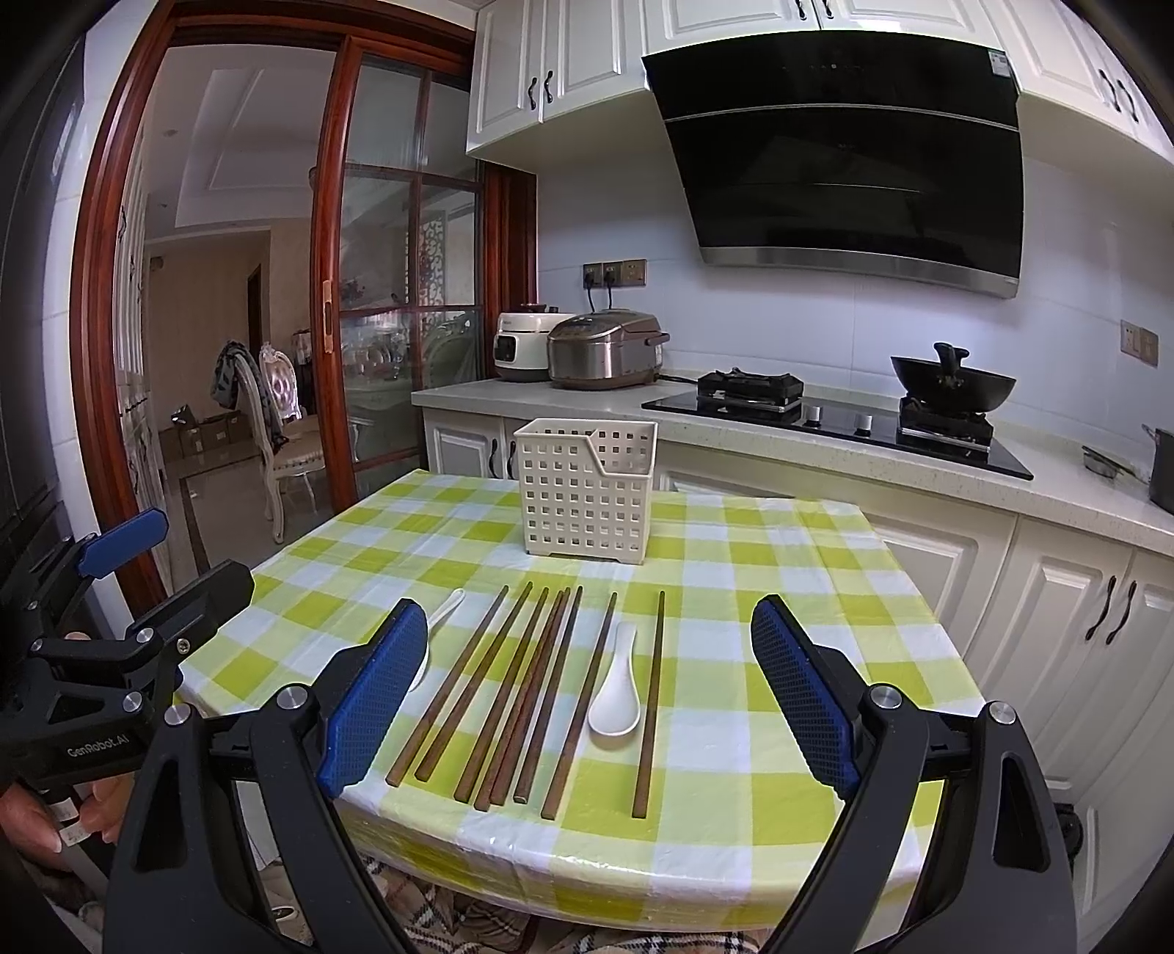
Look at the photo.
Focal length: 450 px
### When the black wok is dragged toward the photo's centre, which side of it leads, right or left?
left

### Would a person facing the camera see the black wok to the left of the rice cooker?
yes

